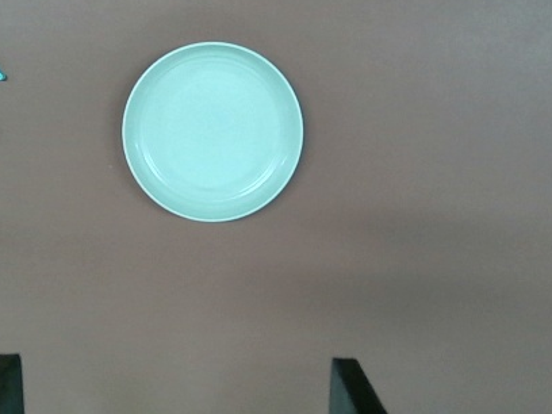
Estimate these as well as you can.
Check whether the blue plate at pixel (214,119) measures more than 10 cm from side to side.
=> yes
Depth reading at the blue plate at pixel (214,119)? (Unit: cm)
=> 59.1 cm
